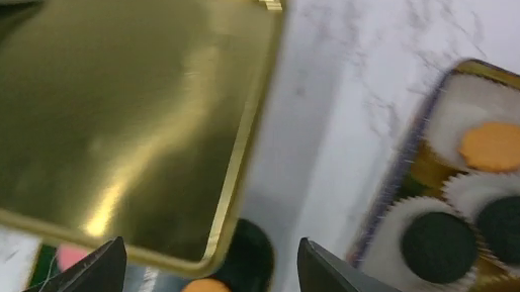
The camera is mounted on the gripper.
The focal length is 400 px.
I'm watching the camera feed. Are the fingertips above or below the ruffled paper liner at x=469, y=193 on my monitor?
Below
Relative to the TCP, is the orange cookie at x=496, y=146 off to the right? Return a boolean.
True
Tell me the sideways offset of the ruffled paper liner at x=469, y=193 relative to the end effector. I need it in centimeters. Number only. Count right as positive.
16.9
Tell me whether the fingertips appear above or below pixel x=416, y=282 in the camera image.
Above
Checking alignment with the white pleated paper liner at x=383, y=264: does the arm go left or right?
right
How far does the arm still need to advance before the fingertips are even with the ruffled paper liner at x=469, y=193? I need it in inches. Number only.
3.4
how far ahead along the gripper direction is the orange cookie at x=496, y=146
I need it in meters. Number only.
0.114
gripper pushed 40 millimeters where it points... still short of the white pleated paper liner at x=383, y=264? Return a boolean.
True
